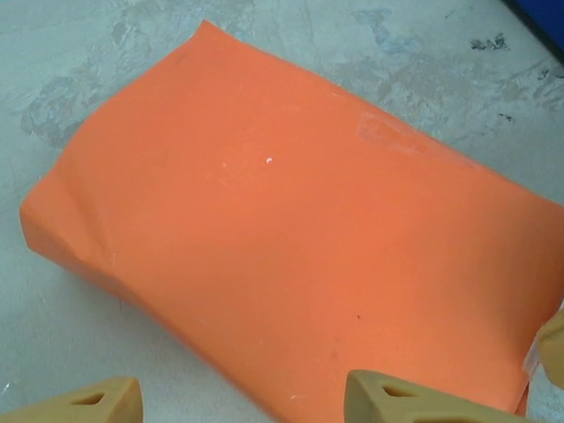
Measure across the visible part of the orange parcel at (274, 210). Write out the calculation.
Real size ≈ 22.2 cm
Edge pixels: (116, 95), (524, 393)
Size in the image = √((524 - 116)² + (393 - 95)²) = 505 px
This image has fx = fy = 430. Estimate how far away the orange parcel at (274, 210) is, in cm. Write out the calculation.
Distance = focal length · real size / size in the image = 430 · 22.2 / 505 = 18.9 cm
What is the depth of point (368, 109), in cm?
21.6
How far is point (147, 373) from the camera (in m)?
0.23
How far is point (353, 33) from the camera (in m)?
0.34
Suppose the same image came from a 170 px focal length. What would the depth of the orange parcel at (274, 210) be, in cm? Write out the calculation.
Distance = focal length · real size / size in the image = 170 · 22.2 / 505 = 7.5 cm
